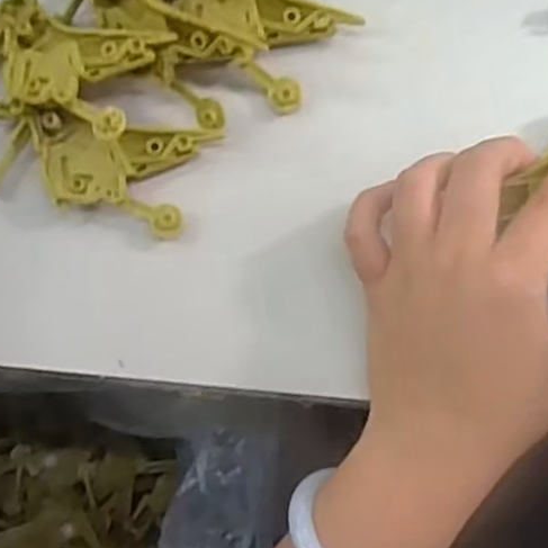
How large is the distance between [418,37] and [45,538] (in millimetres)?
486

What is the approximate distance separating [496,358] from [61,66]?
207 mm

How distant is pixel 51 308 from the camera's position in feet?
1.132

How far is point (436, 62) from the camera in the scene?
12.79 inches

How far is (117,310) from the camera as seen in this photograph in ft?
1.110

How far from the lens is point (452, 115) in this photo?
0.323m

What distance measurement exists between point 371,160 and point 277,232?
0.049m

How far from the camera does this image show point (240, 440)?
423 millimetres

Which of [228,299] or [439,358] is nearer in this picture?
[439,358]

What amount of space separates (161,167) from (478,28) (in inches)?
5.54

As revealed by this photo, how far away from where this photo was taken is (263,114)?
0.332 metres

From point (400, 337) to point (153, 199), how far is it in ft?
0.390

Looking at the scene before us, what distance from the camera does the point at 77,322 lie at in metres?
0.343

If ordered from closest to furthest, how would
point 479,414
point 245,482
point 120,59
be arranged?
1. point 479,414
2. point 120,59
3. point 245,482

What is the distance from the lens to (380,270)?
0.293 m

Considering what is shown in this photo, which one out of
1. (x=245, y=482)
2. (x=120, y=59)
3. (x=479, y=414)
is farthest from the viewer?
(x=245, y=482)

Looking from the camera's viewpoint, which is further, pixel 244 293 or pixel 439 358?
pixel 244 293

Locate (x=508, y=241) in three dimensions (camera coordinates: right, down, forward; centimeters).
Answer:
(8.0, -1.1, 26.9)

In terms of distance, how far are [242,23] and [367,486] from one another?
0.626 ft

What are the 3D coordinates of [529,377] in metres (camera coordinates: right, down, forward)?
(0.087, 0.035, 0.266)

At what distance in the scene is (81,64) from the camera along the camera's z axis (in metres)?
0.325

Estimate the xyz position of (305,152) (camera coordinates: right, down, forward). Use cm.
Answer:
(1.3, -5.0, 33.2)
